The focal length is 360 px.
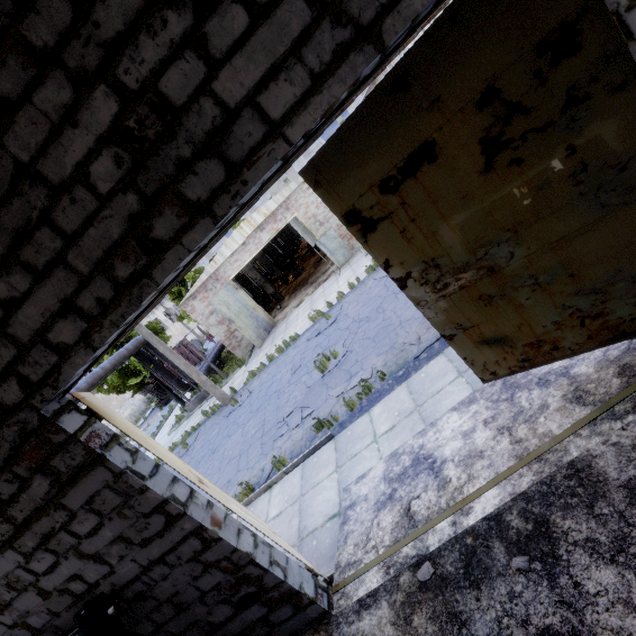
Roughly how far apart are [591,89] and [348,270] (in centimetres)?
1651

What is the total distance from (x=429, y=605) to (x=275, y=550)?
69.8 inches

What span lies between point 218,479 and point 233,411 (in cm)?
456

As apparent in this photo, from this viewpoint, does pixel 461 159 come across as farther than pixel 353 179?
No

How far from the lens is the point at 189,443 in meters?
17.0

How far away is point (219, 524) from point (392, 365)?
540 centimetres

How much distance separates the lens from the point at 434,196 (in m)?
3.81

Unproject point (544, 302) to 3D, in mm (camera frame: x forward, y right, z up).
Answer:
(4066, 2621, 173)

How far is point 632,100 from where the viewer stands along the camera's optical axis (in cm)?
281

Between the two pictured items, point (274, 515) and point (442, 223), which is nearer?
point (442, 223)

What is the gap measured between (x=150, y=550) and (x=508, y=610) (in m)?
3.53

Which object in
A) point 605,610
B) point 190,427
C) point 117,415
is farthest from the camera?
point 190,427

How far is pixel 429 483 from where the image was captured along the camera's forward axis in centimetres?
473

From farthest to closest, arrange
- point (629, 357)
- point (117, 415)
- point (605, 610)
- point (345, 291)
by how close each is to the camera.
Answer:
1. point (345, 291)
2. point (117, 415)
3. point (629, 357)
4. point (605, 610)

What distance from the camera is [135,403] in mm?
43371

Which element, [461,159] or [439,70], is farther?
[461,159]

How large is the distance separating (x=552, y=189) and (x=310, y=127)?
2420 millimetres

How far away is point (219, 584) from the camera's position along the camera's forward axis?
4030 millimetres

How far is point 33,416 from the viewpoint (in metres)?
3.31

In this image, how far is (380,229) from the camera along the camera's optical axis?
4.28 meters

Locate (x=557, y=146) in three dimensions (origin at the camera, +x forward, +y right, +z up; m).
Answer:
(3.16, 2.15, 1.53)

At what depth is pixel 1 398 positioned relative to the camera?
3254 millimetres

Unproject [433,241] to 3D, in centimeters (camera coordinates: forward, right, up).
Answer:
(412, 134, 89)
